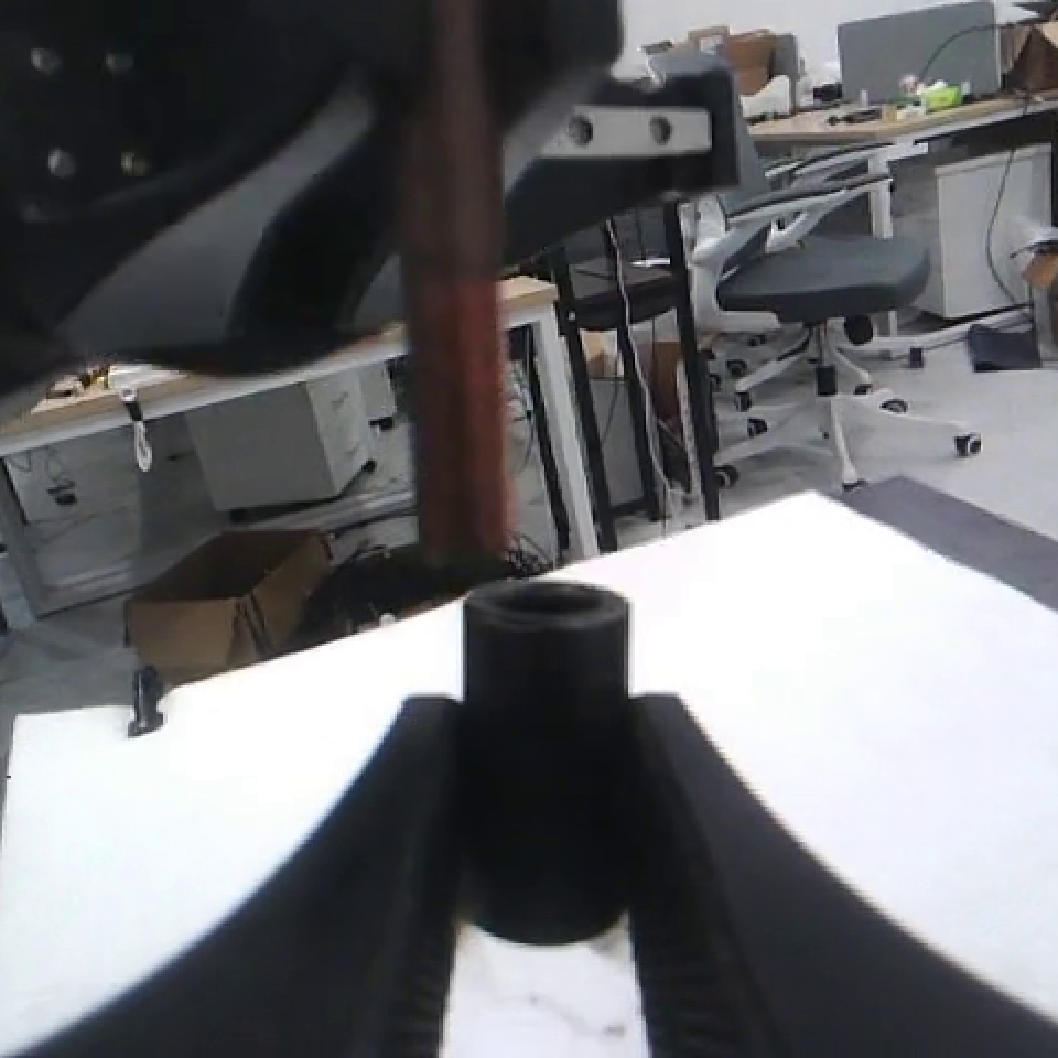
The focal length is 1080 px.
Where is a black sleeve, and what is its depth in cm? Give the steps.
Position in the image: (545, 761)
Edge pixels: (546, 580), (546, 944)
Span in the image = 944 - 580 = 364 px
Actual span ≈ 3.6 cm
Distance from the camera = focal length · actual span / span in the image = 1080 · 3.6 / 364 = 10.7 cm
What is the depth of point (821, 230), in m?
3.037
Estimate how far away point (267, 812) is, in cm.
58.2
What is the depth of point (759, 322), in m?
2.457
